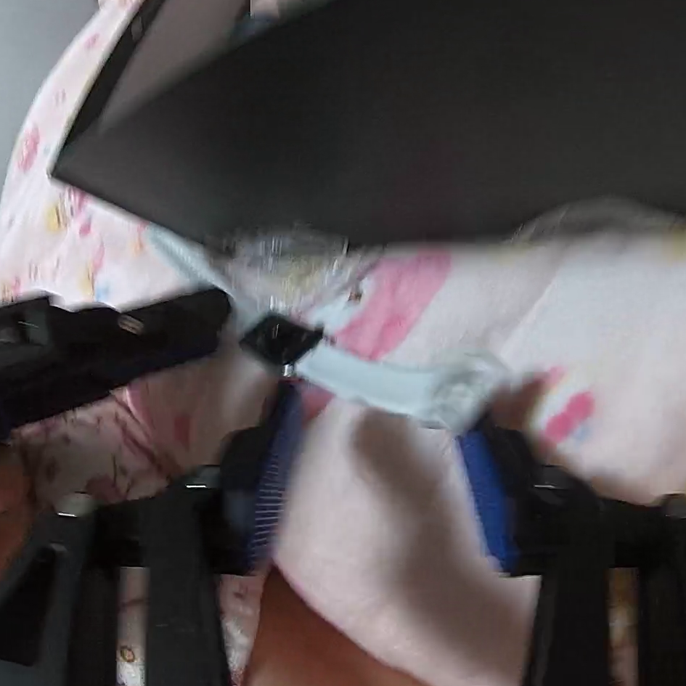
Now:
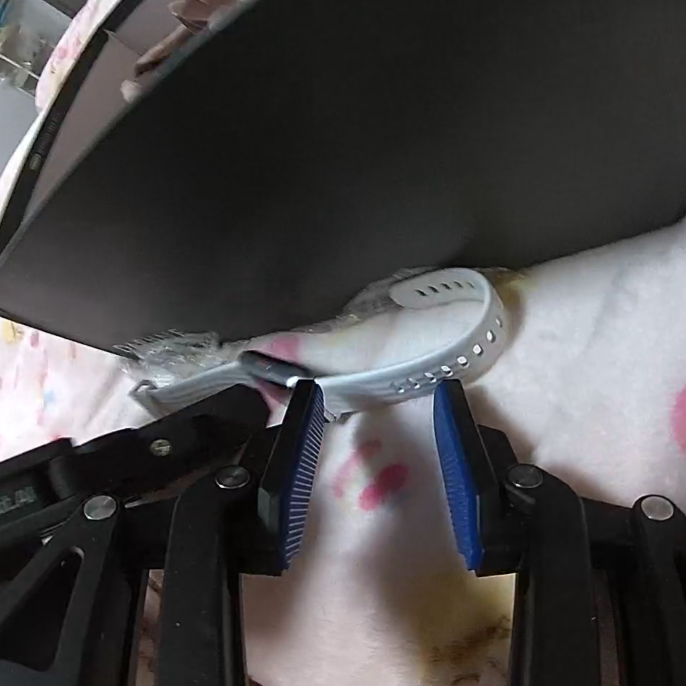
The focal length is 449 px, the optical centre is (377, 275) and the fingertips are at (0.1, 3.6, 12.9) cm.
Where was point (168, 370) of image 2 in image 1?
[273, 271]
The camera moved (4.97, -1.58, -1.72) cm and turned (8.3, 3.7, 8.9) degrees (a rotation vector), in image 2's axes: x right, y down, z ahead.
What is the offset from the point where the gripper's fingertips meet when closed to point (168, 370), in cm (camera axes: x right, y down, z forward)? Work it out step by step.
Match in image 1: (273, 271)
Lens distortion: too large to triangulate
Estimated depth ≈ 19.7 cm
Right of the camera ≈ -10.1 cm
Down from the camera ≈ 4.6 cm
Offset = (right, down, depth) - fingertips = (-10.1, 4.6, 19.7) - (0.1, 3.6, 12.9) = (-10.2, 1.0, 6.8) cm
If I closed now, would that point be between the fingertips? no
